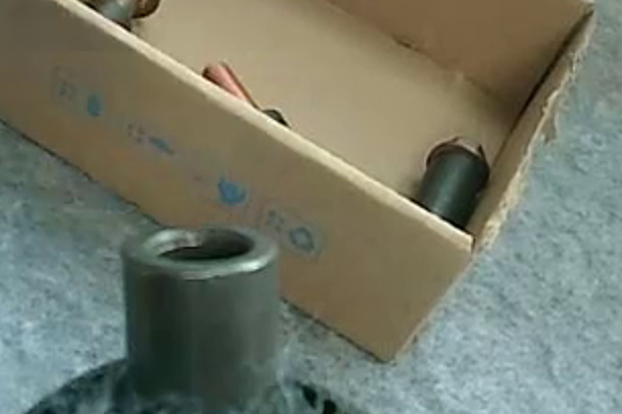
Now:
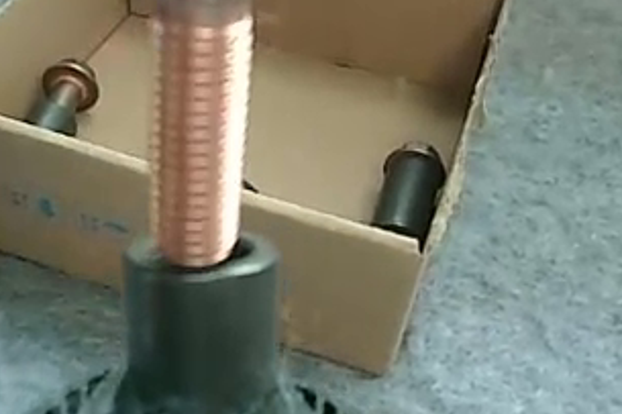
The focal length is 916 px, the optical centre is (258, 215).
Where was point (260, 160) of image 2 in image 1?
[305, 116]
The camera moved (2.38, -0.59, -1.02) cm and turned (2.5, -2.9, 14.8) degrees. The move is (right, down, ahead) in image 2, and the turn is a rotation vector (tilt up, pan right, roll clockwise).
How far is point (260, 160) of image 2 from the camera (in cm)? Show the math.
In image 1: (305, 116)
Lens distortion: small
With the camera's turn undone = (305, 116) rotated by (-2.5, 2.9, -14.8) degrees = (329, 141)
Disparity in x = 329 − 260 = 69 px
Pixels from centre = 329 − 258 = 71 px
Depth = (focal length × move right − pixels from centre × move ahead) / disparity = (916 × 2.38 − 71 × (-1.02)) / 69 = (2180.08 − (-72.42)) / 69 = 2252.5 / 69 = 32.6 cm
